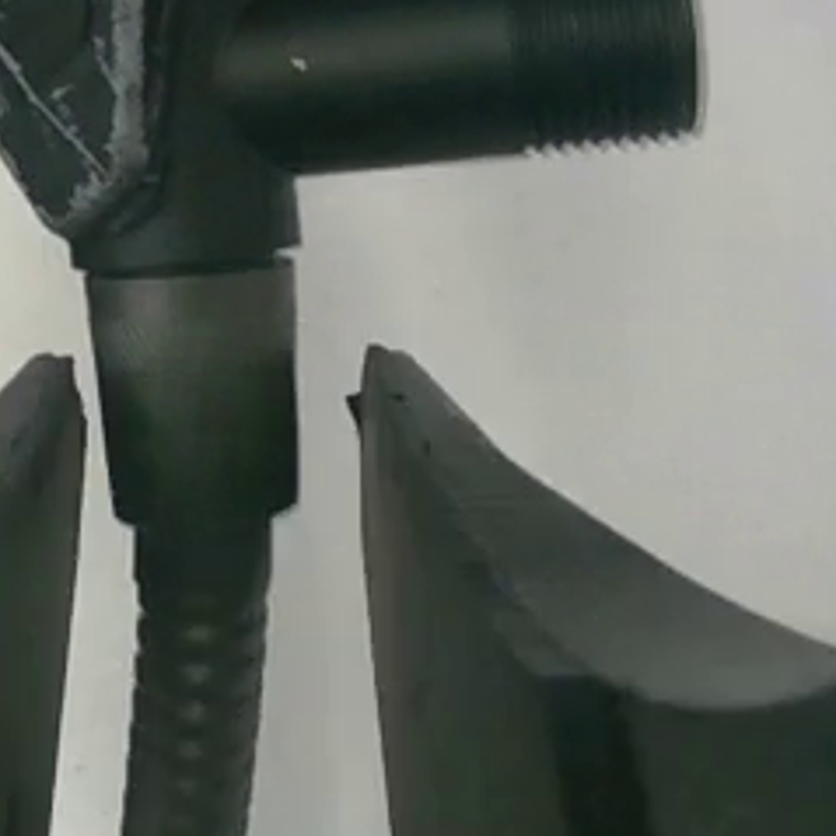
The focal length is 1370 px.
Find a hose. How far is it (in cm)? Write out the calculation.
Position in the image: (201, 666)
Opposite edges: (128, 781), (250, 789)
Size in pixels = sqrt((250 - 128)**2 + (789 - 781)**2) = 122 px
Physical size ~ 1.3 cm
Distance = focal length * physical size / size in pixels = 1370 * 1.3 / 122 = 14.6 cm
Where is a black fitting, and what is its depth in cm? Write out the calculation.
Position in the image: (449, 61)
Opposite edges: (218, 83), (698, 33)
Size in pixels = sqrt((698 - 218)**2 + (83 - 33)**2) = 483 px
Physical size ~ 4.4 cm
Distance = focal length * physical size / size in pixels = 1370 * 4.4 / 483 = 12.5 cm
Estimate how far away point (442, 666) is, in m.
0.090
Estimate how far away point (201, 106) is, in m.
0.128
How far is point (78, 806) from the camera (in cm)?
29.7
